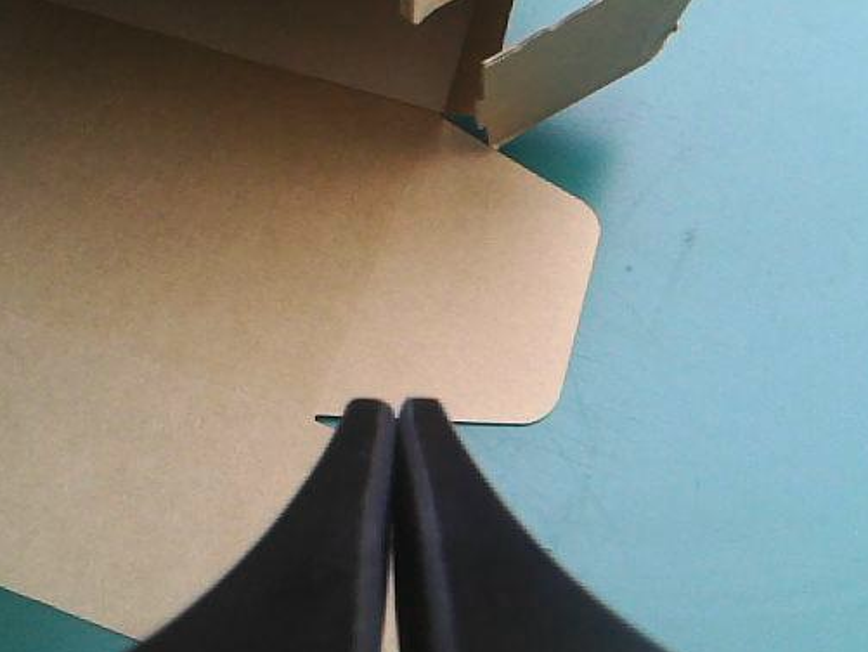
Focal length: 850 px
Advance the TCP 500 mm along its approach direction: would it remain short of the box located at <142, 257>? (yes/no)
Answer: No
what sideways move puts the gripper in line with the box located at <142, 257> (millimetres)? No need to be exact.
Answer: 118 mm left
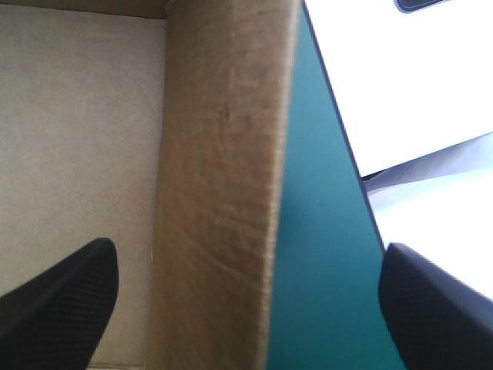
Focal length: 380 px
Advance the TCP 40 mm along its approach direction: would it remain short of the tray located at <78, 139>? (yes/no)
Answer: Yes
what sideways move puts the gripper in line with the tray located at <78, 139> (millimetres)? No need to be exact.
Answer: 87 mm left
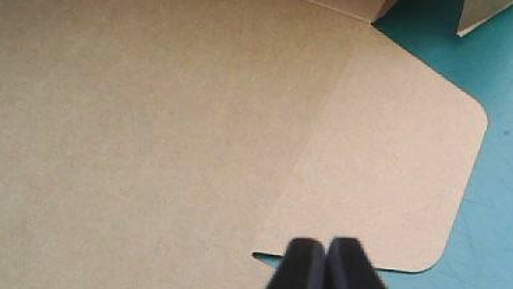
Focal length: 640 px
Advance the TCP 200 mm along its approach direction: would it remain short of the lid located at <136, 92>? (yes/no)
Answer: Yes
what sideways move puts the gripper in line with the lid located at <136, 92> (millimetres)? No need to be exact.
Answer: 119 mm left
